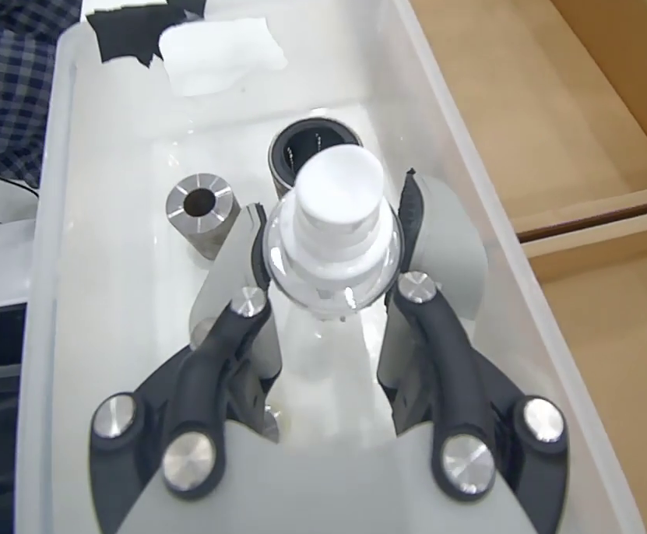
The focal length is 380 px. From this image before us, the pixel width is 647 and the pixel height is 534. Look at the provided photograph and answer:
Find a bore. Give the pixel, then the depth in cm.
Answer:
(202, 209), 22.0 cm

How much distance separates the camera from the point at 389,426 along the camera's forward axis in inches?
8.82

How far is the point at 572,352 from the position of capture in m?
0.224

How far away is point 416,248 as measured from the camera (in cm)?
10.1

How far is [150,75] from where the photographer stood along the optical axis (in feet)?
0.740

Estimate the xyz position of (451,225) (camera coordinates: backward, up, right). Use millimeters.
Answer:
(-104, 12, 36)

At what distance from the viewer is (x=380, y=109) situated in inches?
10.46

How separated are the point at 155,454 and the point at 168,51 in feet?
0.733

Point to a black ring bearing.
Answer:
[308,149]

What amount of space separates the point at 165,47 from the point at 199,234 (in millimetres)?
117

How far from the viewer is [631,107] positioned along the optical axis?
267mm

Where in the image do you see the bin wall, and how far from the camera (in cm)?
(453, 121), 16.7 cm

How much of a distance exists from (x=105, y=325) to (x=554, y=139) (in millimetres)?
328

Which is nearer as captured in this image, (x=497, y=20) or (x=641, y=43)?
(x=641, y=43)

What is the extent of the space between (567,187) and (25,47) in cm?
59.5

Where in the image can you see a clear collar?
(336, 231)

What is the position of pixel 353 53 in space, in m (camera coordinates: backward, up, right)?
(-0.237, 0.147, 0.018)

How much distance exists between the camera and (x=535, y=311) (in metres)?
0.140

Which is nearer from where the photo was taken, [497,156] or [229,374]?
[229,374]

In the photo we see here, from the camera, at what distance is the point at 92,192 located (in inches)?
7.86

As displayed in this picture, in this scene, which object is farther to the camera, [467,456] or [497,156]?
[497,156]
